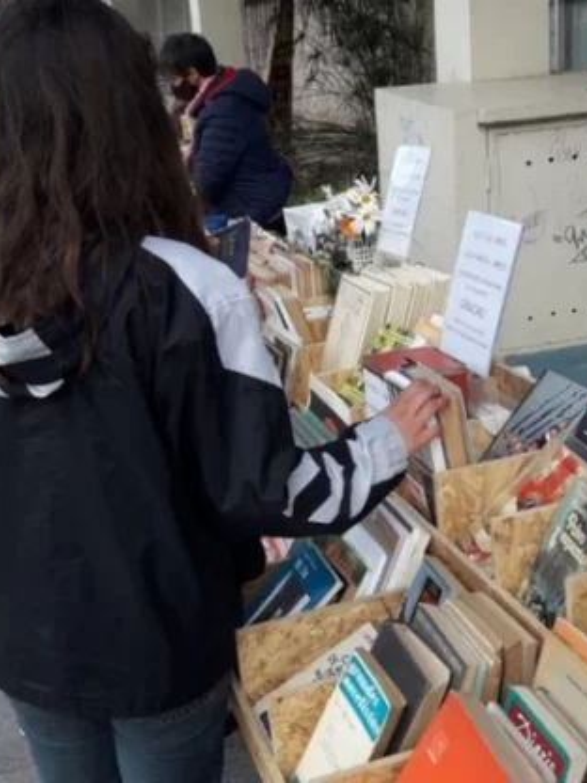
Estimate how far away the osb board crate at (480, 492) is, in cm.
197.9
